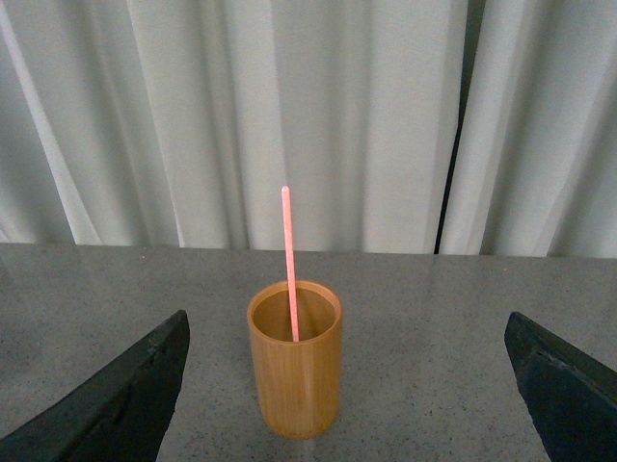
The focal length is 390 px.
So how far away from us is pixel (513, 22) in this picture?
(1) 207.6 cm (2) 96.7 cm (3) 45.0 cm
(3) 45.0 cm

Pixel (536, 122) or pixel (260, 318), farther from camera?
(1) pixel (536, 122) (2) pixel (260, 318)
(1) pixel (536, 122)

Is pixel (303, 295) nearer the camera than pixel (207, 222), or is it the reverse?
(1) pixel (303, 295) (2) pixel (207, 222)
(1) pixel (303, 295)

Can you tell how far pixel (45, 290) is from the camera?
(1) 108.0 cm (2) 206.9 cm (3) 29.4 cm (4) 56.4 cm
(4) 56.4 cm

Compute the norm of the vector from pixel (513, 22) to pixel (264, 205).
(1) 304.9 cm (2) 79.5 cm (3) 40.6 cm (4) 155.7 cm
(3) 40.6 cm

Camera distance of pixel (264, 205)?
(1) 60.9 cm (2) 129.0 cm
(1) 60.9 cm

